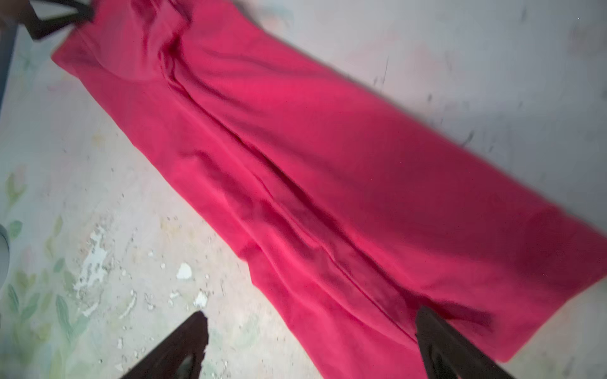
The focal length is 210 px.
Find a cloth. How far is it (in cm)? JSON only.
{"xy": [328, 164], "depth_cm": 18.9}
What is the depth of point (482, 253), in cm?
15.1
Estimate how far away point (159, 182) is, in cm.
25.6
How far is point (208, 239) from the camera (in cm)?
22.9
